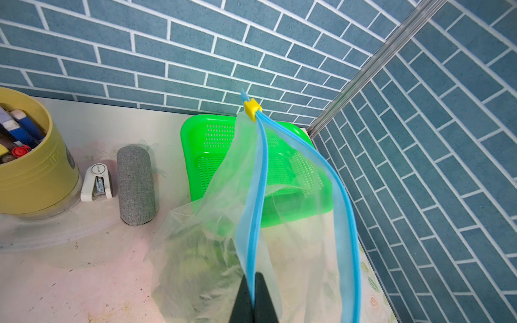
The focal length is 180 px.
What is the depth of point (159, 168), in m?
0.418
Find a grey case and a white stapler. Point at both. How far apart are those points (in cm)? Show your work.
Grey case: at (135, 185), depth ≈ 35.0 cm
White stapler: at (97, 183), depth ≈ 33.5 cm
Difference in the image plane ≈ 6.1 cm
Depth difference = 35.0 − 33.5 = 1.5 cm
Distance = √(difference in the image plane² + depth difference²) = √(6.1² + 1.5²) = 6.3 cm
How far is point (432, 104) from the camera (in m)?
0.465
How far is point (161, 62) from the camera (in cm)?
40.6
